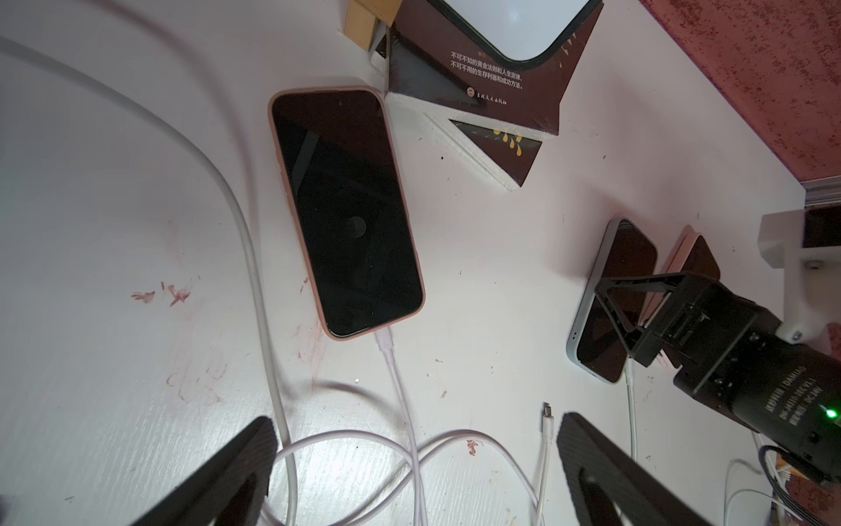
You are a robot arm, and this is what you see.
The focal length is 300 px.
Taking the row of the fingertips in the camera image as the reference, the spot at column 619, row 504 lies below it.
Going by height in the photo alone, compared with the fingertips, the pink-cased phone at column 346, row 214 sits higher.
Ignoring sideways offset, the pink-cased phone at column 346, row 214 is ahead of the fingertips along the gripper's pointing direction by 123 mm.
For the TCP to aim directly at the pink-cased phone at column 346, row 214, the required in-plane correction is 47 mm to the left and 26 mm up.
